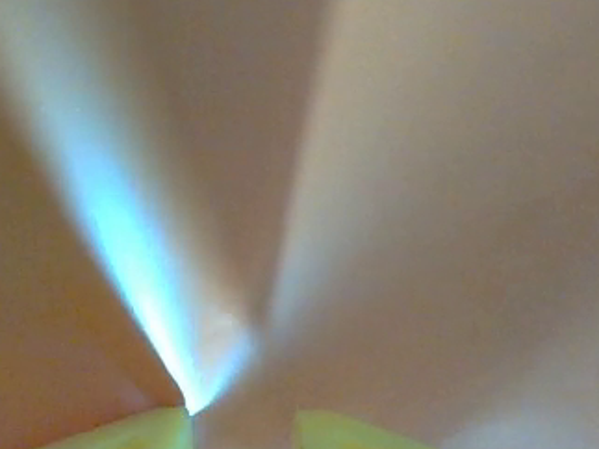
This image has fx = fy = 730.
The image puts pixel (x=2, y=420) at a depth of 8.1 centimeters.
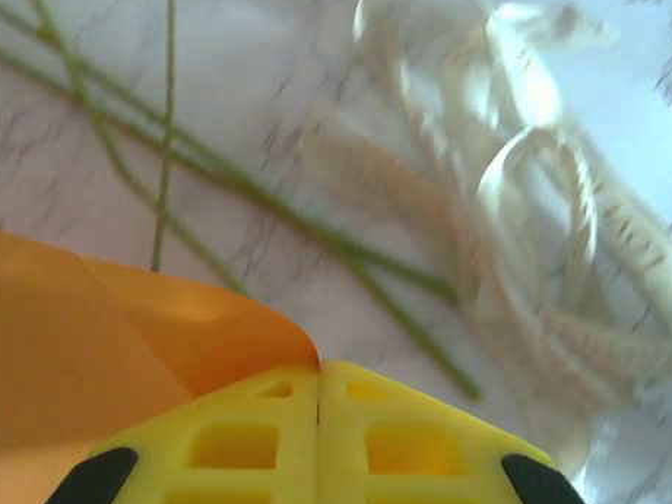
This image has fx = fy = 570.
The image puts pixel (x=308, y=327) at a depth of 24.1 centimeters.
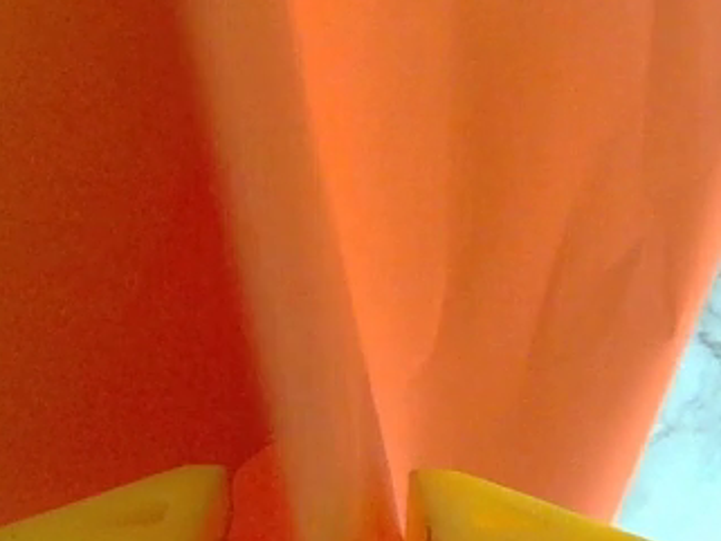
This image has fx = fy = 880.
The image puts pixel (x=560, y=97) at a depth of 19.4 centimeters.
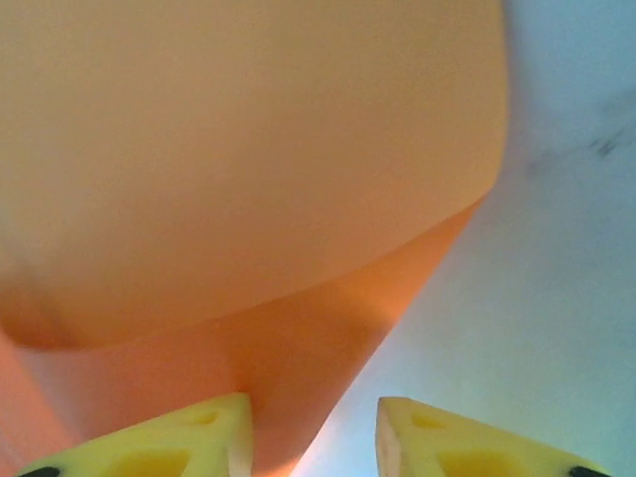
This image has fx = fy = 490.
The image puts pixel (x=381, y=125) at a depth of 8.7 centimeters.
